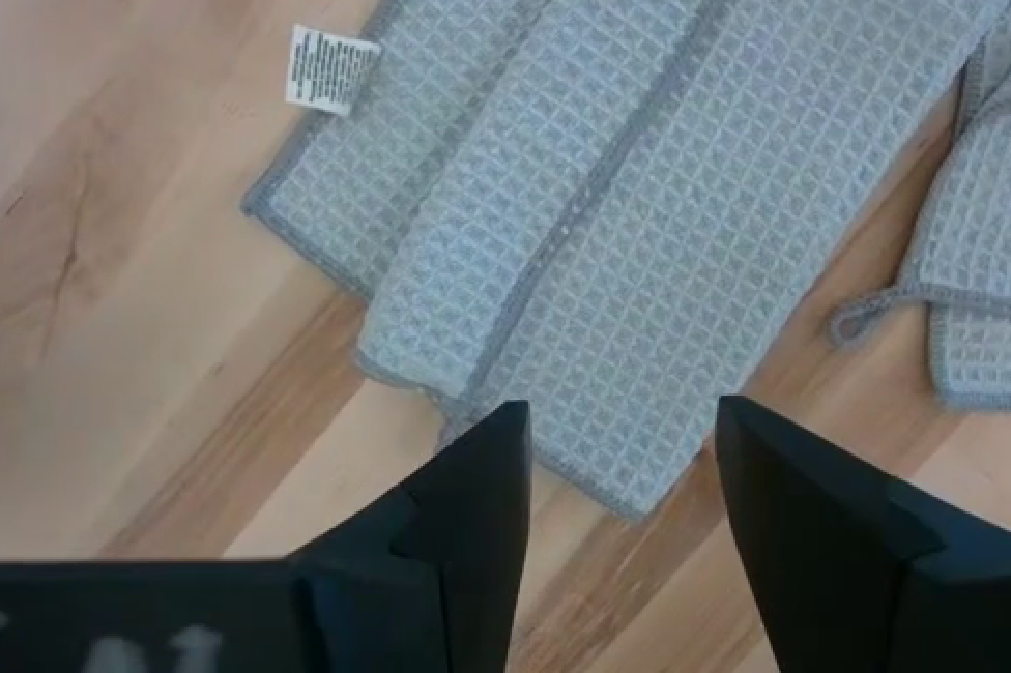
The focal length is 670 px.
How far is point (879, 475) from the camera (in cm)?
7.6
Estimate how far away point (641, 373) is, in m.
0.234
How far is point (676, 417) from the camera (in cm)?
23.4
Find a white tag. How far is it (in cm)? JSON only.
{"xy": [334, 59], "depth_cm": 21.2}
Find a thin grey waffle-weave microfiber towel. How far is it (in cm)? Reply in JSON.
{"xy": [579, 193], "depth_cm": 22.8}
